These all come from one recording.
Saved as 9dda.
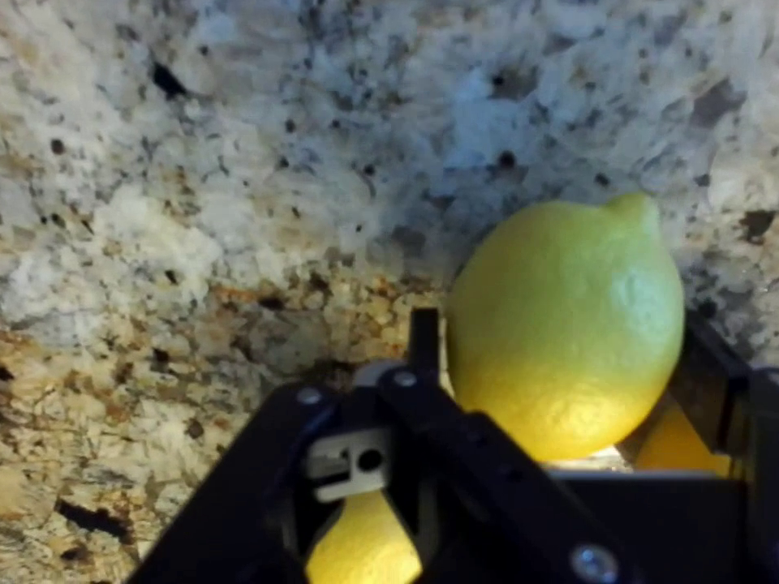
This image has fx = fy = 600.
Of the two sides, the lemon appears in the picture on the right.
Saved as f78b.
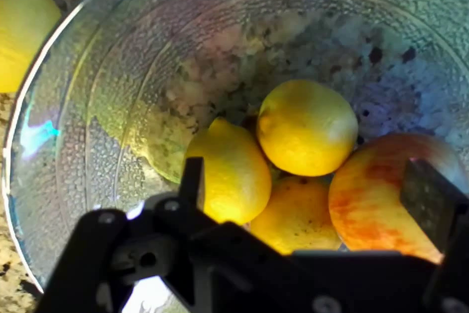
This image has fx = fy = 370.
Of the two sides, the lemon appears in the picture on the right.
